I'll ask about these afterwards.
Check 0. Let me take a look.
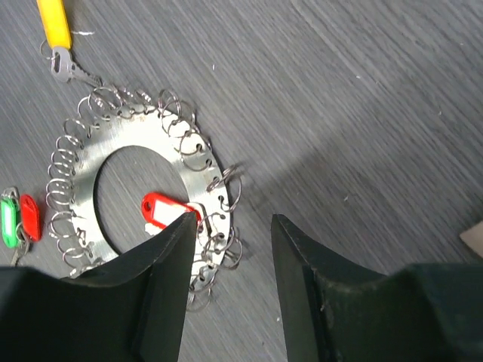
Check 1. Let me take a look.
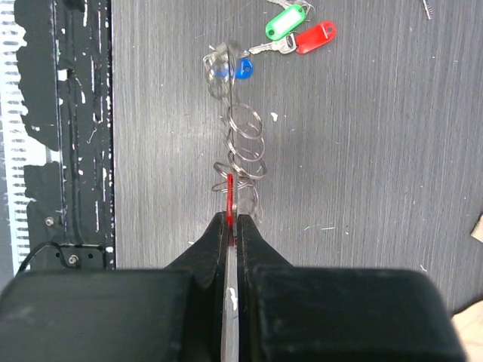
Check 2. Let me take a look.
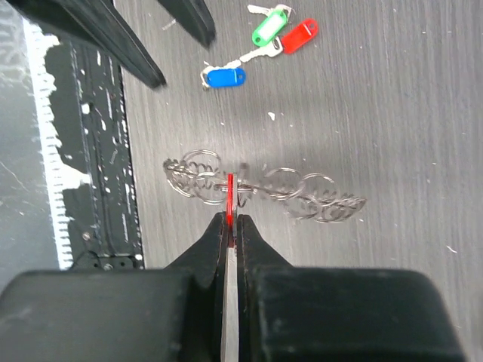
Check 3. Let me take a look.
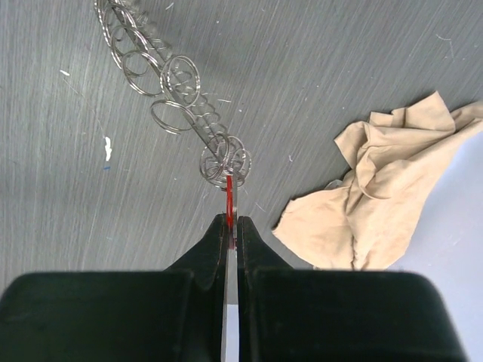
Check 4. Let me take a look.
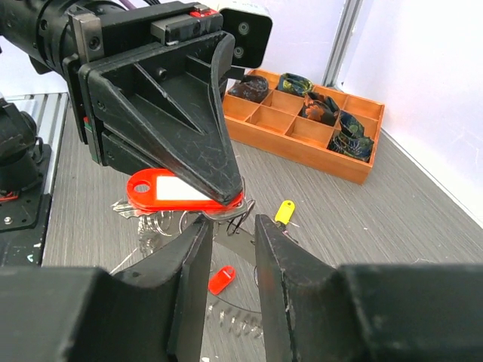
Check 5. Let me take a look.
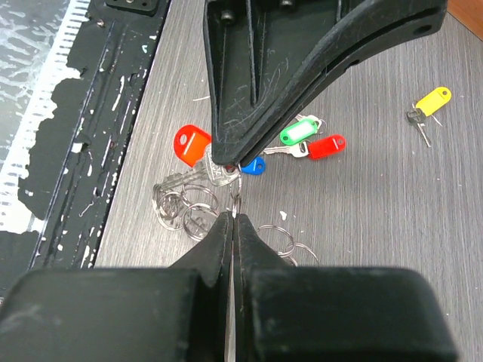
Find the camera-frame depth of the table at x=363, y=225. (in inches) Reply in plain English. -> Approximately 13.2in.
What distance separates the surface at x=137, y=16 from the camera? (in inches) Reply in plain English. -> About 15.8in.
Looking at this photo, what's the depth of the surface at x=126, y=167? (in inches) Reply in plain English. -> Approximately 13.4in.
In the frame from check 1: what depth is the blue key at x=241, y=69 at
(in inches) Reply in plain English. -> Roughly 13.4in.
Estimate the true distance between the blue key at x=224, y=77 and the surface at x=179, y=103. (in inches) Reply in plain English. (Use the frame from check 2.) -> Around 2.7in.
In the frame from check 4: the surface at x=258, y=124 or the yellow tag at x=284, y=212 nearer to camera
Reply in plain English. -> the yellow tag at x=284, y=212
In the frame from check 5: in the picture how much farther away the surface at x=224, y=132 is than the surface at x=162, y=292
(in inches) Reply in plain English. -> The surface at x=224, y=132 is 4.7in farther back.
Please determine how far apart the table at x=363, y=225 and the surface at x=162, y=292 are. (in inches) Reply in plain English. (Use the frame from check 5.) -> Roughly 13.4in.
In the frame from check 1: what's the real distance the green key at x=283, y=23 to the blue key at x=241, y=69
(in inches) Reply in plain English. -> My estimate is 2.7in.
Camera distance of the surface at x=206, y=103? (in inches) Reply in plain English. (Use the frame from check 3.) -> That's 14.0in.
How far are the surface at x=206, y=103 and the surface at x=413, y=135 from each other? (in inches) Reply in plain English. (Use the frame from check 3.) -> ~12.2in
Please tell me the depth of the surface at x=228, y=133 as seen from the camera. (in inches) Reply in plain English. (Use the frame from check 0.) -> Somewhere near 6.8in.
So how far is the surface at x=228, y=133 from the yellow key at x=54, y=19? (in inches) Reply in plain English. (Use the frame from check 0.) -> That's roughly 6.1in.
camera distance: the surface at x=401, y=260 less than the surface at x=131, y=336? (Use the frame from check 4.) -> No.
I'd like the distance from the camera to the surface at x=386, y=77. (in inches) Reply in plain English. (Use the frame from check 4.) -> Maybe 27.8in.
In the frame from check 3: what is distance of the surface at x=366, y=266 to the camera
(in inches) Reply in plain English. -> Its depth is about 20.9in.
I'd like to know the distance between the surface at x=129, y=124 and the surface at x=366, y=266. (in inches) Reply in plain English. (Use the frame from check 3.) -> Around 18.1in, point to point.
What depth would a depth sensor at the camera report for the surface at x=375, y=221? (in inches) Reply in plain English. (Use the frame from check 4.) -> The depth is 20.0in.
